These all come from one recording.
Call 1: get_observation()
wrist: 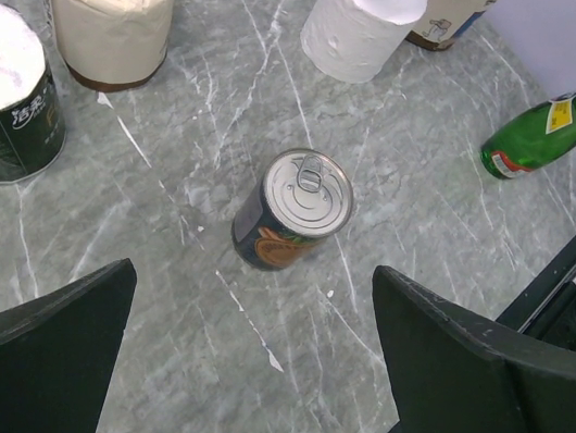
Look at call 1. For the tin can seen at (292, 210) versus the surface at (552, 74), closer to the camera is the tin can seen at (292, 210).
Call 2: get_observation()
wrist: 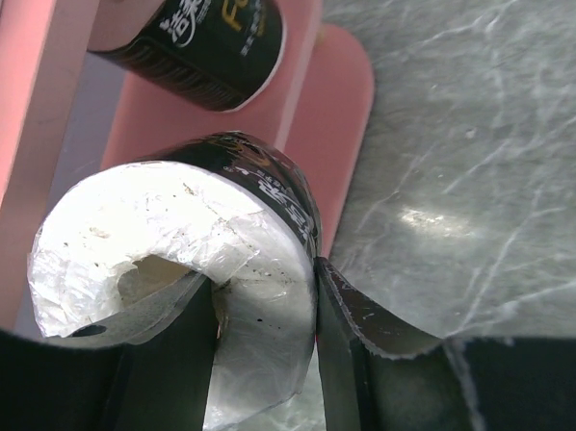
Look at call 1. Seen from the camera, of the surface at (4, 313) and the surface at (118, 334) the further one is the surface at (118, 334).
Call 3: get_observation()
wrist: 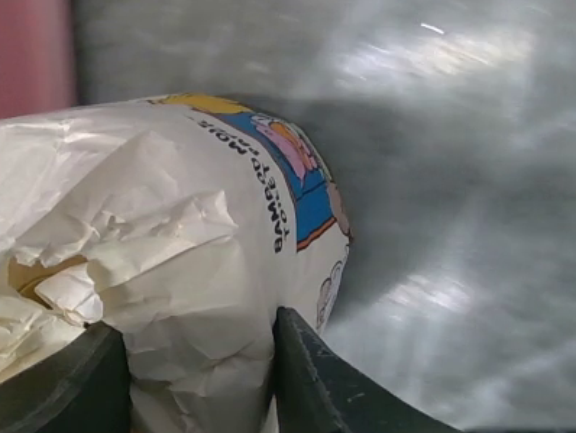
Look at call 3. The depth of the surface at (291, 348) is 11.3 cm.
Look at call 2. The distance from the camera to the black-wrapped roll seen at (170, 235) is 11.4 cm.
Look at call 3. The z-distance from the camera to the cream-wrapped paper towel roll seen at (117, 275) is 11.2 cm.
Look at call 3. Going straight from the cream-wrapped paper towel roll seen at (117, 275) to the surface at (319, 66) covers 13.6 cm.
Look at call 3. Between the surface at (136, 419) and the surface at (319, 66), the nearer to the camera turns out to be the surface at (136, 419).
